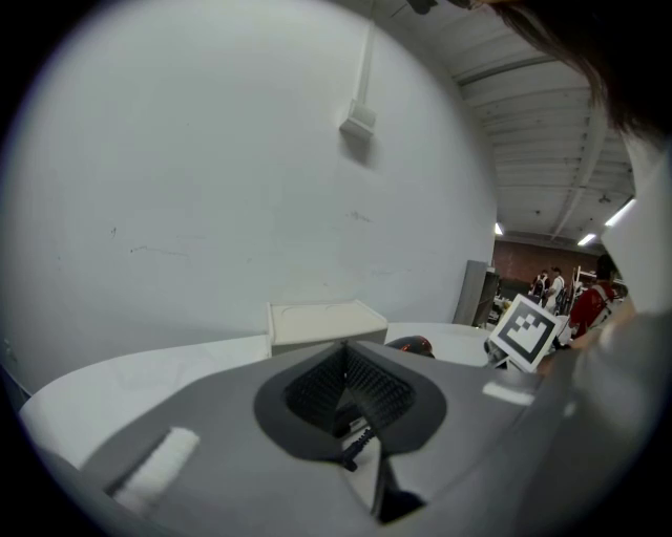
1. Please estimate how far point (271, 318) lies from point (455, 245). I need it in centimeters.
90.1 centimeters
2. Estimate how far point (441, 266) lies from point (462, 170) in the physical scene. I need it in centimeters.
58.8 centimeters
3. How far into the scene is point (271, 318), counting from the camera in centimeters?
27.5 centimeters
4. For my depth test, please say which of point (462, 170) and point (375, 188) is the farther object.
Point (462, 170)
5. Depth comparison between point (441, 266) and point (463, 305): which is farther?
Point (463, 305)
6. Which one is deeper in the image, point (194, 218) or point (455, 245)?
Point (455, 245)
